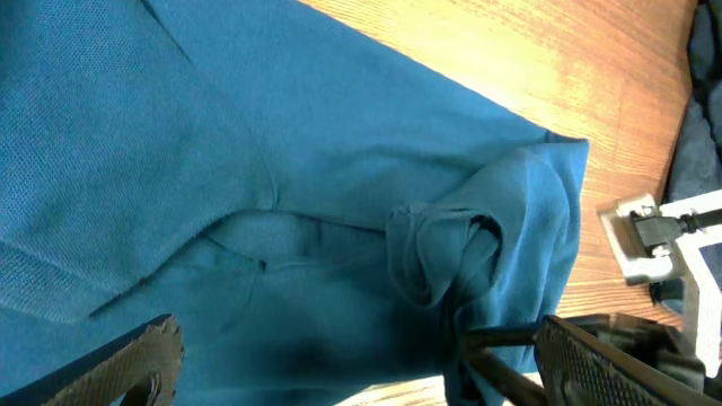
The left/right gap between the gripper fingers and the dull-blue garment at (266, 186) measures 48mm to the left.
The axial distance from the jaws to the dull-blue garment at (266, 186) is 101mm.
